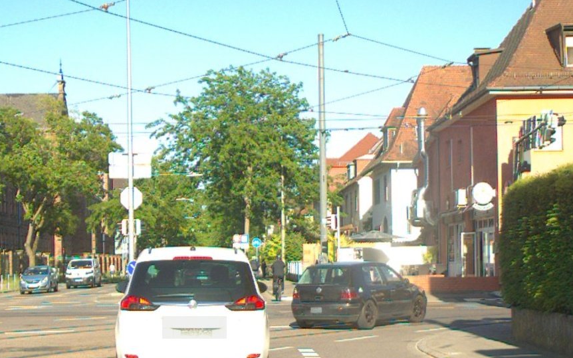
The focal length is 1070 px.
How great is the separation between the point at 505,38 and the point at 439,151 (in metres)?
6.23

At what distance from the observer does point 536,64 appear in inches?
1706

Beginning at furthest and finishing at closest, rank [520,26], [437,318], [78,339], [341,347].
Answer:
[520,26] > [437,318] > [78,339] > [341,347]

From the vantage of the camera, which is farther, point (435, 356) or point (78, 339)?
point (78, 339)

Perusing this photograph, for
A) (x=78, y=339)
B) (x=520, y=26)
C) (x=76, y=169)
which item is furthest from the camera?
(x=76, y=169)

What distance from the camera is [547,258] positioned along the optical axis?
15835 mm

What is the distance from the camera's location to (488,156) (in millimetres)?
43500

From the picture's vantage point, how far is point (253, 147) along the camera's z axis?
78232 millimetres

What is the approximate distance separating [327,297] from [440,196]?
32023mm

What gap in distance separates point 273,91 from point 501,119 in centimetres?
3851

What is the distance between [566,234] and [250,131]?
63.5 m

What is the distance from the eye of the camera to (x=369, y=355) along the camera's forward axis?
54.6 feet

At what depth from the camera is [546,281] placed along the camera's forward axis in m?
15.9

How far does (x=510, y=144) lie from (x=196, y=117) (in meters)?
40.6

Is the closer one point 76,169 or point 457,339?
point 457,339

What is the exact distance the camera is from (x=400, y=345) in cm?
1852

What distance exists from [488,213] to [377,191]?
3165 centimetres

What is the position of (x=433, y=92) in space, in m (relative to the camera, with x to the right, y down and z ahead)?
(9.81, -5.50, 72.78)

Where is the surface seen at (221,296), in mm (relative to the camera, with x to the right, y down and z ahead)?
(-711, 1232, 11733)

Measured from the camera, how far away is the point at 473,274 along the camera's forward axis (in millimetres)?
41810

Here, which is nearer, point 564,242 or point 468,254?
point 564,242

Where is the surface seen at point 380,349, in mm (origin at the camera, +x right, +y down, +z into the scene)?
(1580, 2712, 17888)

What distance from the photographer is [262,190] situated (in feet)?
254
